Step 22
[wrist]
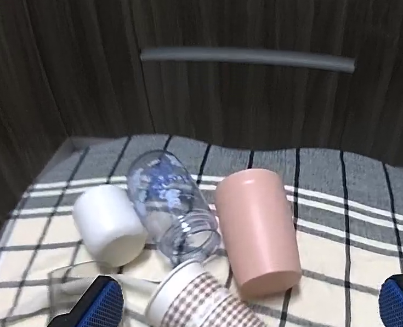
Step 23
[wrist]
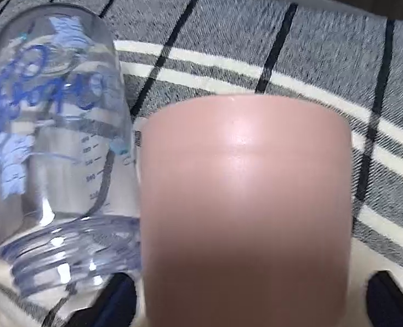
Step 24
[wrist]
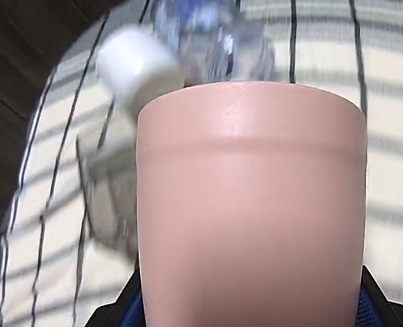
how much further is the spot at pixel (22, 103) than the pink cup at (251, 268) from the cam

How much farther the spot at pixel (22, 103) is than the pink cup at (251, 268) from the camera: 82.2 cm.

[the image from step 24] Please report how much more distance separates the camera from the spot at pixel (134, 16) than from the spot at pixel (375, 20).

The camera's distance to the spot at pixel (134, 16) is greater than its distance to the spot at pixel (375, 20) by 13.2 cm.

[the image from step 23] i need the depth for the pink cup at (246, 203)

The pink cup at (246, 203) has a depth from the camera of 8.6 cm.

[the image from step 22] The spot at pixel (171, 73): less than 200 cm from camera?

yes

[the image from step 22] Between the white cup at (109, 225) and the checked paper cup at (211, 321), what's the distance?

The distance from the white cup at (109, 225) to the checked paper cup at (211, 321) is 14.0 cm.

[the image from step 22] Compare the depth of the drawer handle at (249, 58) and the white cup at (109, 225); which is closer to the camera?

Of the drawer handle at (249, 58) and the white cup at (109, 225), the lower depth value goes to the white cup.

